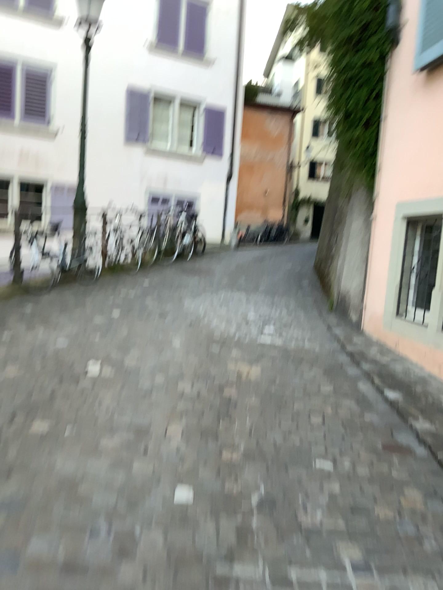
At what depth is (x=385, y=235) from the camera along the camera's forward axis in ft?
15.7

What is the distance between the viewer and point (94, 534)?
1817 mm

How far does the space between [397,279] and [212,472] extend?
3.06 meters

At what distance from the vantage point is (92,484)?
211cm

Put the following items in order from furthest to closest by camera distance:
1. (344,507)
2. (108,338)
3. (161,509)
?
1. (108,338)
2. (344,507)
3. (161,509)

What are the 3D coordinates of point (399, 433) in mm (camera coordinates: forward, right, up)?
(2957, 1071, -869)

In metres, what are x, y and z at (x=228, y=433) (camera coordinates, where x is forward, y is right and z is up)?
(2.75, 0.04, -0.81)

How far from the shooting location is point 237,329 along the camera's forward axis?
480cm

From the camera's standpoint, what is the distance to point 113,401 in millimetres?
2965

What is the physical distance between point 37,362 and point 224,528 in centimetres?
204

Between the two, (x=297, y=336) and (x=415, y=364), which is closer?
(x=415, y=364)

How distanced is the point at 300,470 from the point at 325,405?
0.88 meters

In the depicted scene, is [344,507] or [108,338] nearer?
[344,507]

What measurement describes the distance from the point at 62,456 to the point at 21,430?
337 millimetres

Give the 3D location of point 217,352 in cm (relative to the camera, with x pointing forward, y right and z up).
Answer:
(409, -3, -53)

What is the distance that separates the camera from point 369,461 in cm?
260

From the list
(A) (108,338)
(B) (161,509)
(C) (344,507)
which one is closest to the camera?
(B) (161,509)

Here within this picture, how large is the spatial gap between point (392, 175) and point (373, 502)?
132 inches

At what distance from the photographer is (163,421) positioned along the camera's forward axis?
2.79 meters

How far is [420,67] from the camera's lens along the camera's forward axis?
4.26 meters

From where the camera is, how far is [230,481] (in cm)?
226

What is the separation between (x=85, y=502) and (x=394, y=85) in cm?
439
